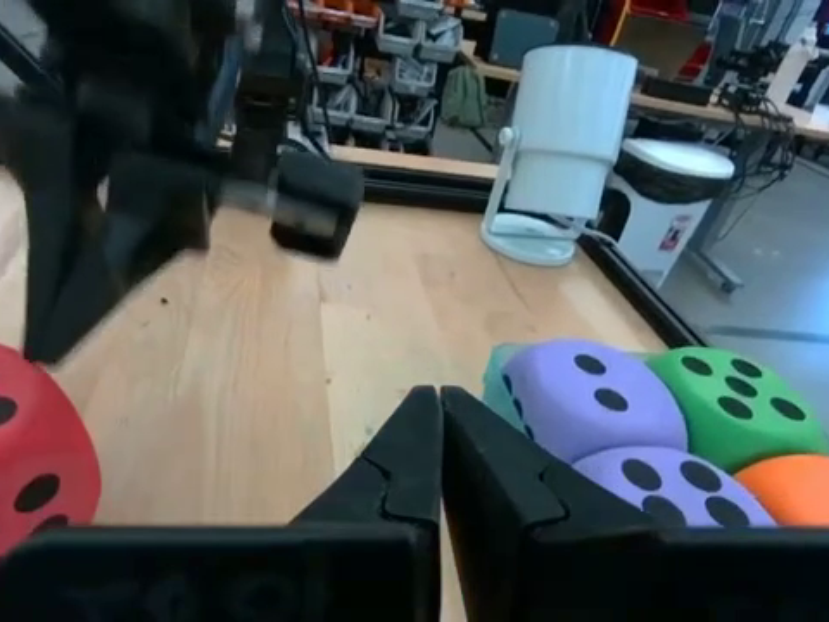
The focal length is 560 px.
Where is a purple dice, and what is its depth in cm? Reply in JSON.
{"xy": [594, 405], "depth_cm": 26.7}
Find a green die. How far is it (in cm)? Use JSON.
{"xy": [752, 422], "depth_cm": 27.5}
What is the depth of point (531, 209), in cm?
54.9
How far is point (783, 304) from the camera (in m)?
2.50
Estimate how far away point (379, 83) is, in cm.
206.7
